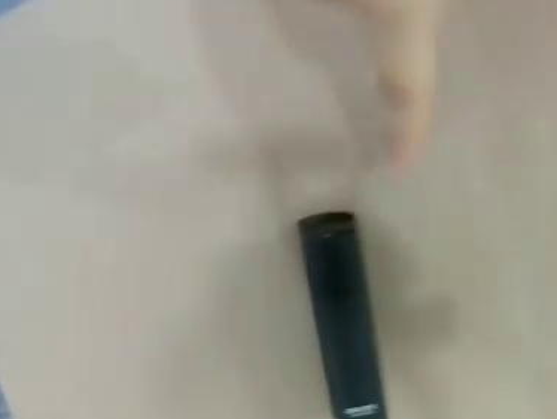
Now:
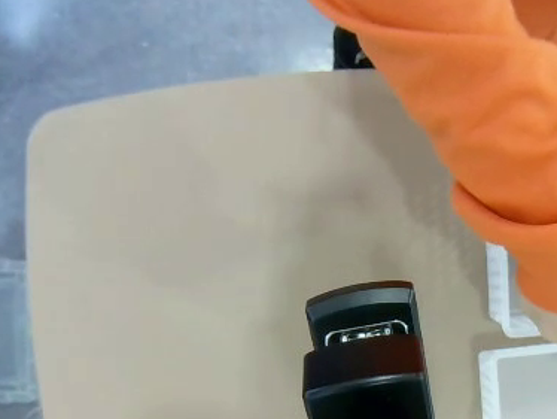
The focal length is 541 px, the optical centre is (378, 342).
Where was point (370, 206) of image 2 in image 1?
[465, 60]
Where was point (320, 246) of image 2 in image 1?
[405, 128]
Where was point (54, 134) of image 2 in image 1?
out of view
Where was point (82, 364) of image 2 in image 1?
[72, 388]
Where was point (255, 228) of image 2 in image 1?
[297, 119]
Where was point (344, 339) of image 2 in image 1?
moved
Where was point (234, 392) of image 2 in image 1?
[314, 378]
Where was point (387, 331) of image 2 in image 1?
moved
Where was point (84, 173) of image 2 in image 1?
[15, 105]
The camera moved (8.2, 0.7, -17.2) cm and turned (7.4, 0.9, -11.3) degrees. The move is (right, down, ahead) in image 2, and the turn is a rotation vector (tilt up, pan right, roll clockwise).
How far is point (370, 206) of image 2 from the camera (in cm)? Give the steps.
Match in image 1: (465, 60)
Lens distortion: too large to triangulate
Depth ≈ 47.8 cm
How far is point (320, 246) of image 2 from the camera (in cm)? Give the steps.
Match in image 1: (405, 128)
Lens distortion: too large to triangulate
Depth ≈ 47.8 cm
